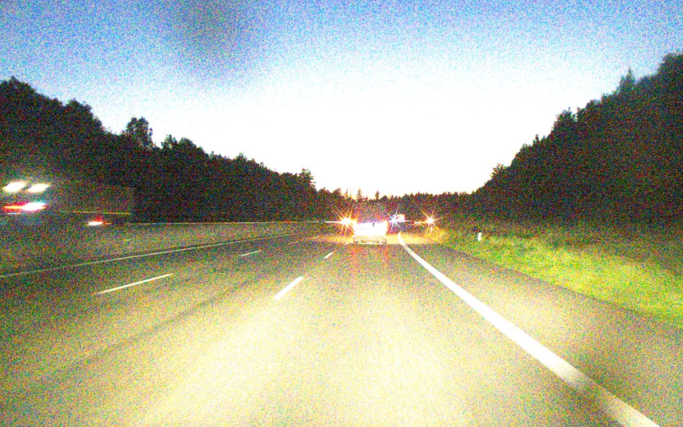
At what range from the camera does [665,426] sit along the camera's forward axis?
6.15 meters

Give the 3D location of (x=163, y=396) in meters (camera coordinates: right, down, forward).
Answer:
(-1.54, 1.50, 7.13)

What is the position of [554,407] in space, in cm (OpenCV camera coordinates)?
(180, 156, 683)

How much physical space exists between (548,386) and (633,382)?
930mm

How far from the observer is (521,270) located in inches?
1032

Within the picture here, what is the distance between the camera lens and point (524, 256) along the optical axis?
28622 mm

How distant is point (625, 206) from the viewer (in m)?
34.4

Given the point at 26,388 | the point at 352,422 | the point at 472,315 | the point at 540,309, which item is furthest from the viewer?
the point at 540,309

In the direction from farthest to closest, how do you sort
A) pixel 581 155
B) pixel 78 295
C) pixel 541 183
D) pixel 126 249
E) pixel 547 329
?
pixel 541 183 > pixel 581 155 > pixel 126 249 > pixel 78 295 > pixel 547 329

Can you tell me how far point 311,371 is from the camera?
27.5ft

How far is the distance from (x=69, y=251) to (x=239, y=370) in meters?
21.5

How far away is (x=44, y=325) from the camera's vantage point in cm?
1166

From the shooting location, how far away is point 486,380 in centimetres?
789

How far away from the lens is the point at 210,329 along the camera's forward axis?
11577 mm

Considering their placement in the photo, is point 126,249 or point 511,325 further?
point 126,249

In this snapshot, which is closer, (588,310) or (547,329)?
(547,329)

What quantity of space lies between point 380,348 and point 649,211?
2384cm

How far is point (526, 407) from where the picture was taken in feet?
22.4

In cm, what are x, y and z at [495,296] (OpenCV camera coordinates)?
(321, 165, 1692)

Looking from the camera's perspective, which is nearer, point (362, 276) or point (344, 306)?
point (344, 306)

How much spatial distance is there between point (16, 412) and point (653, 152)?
4054cm

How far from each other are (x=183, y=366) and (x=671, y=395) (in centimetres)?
482

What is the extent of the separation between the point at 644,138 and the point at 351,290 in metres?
34.9
